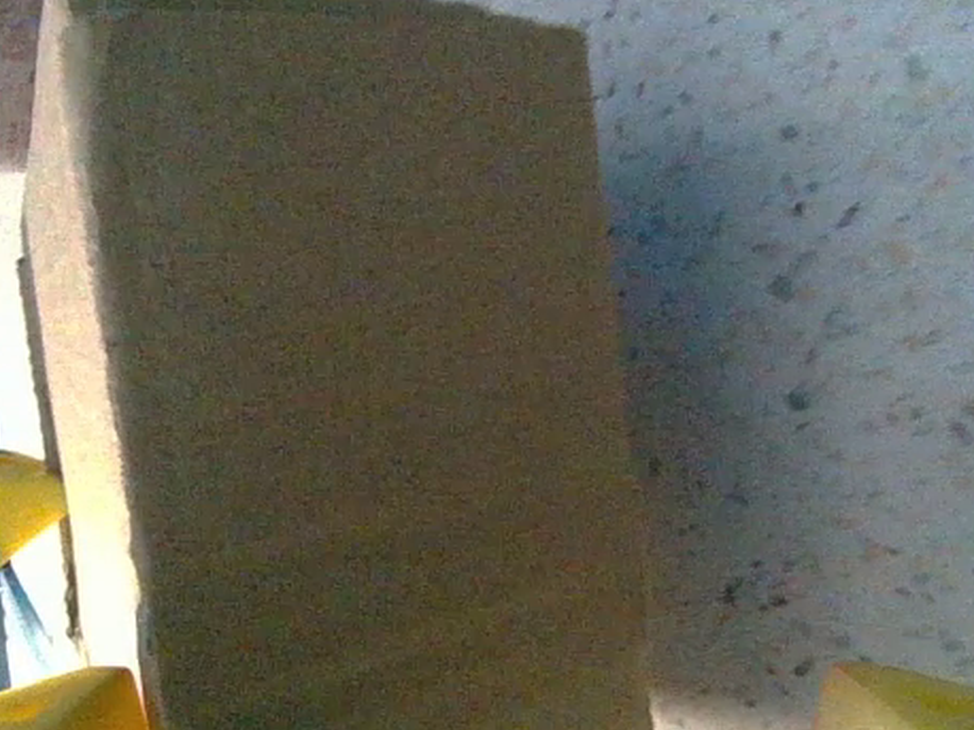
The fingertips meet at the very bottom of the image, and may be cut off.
Query: you need to point at the cardboard seen at column 317, row 245 - up or down in your camera picture?
(1) down
(2) up
Result: 2
Query: Tell me the distance between the camera and the cardboard seen at column 317, row 245.
(1) 109 mm
(2) 76 mm
Result: 2
Query: left or right to line up w/ the cardboard seen at column 317, row 245?
(1) right
(2) left
Result: 2
